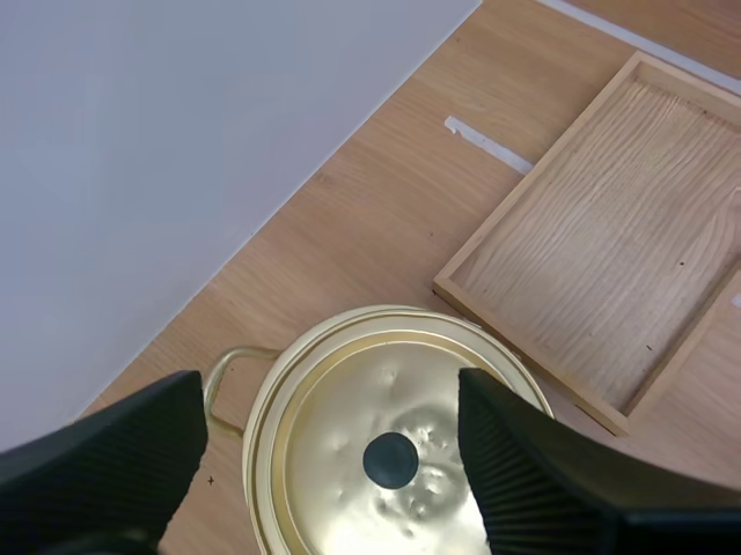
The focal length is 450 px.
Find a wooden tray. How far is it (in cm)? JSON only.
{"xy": [603, 259], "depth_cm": 32.9}
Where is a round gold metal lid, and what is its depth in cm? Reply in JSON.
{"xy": [376, 372], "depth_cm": 26.3}
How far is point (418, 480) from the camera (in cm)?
23.6
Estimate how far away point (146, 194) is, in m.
0.268
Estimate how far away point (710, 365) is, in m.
0.304
